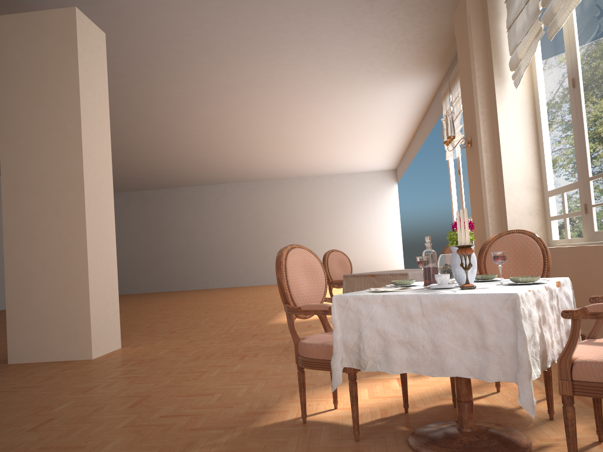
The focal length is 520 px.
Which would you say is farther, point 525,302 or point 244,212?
point 244,212

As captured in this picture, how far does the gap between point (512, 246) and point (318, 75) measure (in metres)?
6.69

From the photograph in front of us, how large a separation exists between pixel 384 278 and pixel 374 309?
239 centimetres

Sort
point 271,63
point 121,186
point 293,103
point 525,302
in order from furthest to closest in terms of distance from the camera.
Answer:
point 121,186 > point 293,103 > point 271,63 > point 525,302

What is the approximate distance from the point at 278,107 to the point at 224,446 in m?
9.02

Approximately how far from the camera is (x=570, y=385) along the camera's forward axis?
1.79 m

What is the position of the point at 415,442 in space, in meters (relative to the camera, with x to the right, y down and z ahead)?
(0.49, 0.91, 2.27)

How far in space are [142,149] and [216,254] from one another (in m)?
7.18

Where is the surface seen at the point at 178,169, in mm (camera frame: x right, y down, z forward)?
(-3900, -2007, 16586)

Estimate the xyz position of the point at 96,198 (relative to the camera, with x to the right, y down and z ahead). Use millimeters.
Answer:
(-2173, -358, 5544)

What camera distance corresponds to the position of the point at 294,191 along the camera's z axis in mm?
19891

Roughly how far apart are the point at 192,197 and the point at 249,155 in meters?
5.74

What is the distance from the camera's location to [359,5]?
6604 millimetres

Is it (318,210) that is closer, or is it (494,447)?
(494,447)

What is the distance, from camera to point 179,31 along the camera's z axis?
275 inches

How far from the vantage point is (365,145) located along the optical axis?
1492 centimetres

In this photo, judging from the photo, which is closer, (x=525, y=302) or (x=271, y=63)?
(x=525, y=302)

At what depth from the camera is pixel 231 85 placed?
9187mm

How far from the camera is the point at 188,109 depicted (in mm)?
10410

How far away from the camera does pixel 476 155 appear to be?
5.29 m

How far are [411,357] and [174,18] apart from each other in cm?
595

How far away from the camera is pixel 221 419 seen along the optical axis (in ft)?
9.35

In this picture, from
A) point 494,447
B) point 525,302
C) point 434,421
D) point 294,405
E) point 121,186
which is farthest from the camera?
point 121,186
